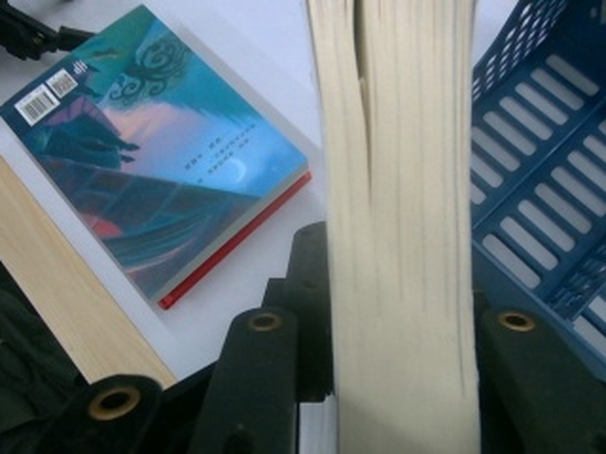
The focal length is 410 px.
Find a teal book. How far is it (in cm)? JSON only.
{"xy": [173, 167], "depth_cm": 34.4}
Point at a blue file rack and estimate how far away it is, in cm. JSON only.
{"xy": [599, 156], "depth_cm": 37.6}
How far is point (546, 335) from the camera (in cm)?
7.0
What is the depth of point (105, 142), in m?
0.354
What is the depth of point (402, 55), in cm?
6.8
